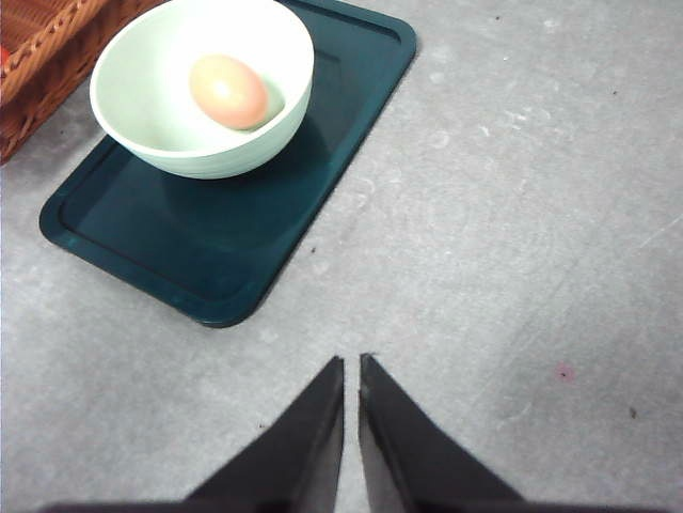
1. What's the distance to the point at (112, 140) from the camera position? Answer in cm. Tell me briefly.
Relative to the camera, the point at (112, 140) sits at a depth of 34.3 cm.
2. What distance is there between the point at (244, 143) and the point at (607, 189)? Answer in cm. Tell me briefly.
Measured in 3D, the distance from the point at (244, 143) to the point at (607, 189) is 22.5 cm.
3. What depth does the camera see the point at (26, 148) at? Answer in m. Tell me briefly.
The point at (26, 148) sits 0.350 m from the camera.
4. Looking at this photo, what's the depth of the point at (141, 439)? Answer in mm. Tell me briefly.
From where the picture was taken, the point at (141, 439) is about 257 mm away.
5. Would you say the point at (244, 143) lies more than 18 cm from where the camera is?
yes
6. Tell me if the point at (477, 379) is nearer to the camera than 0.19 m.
no
